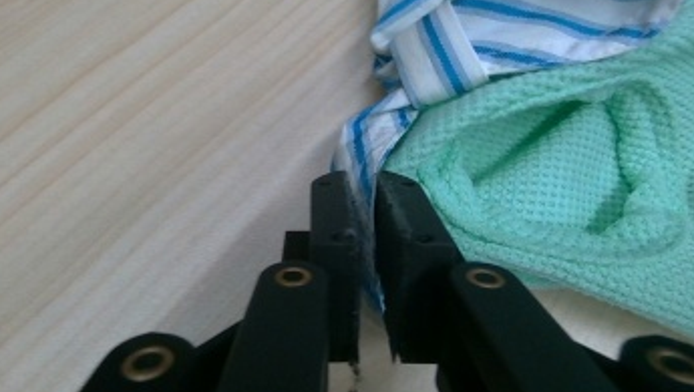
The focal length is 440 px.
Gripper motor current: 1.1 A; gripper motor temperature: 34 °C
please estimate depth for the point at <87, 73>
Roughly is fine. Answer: about 14 cm
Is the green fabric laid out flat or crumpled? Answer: Crumpled
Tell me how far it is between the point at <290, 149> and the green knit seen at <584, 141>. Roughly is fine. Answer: about 8 cm
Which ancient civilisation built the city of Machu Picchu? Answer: The Inca civilisation
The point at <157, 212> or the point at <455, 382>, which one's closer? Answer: the point at <455, 382>
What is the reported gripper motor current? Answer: The reported gripper motor current is 1.1 A.
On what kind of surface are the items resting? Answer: A light wood-grain surface
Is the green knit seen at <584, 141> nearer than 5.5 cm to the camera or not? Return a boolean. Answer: false
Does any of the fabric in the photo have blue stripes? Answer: Yes, it does.
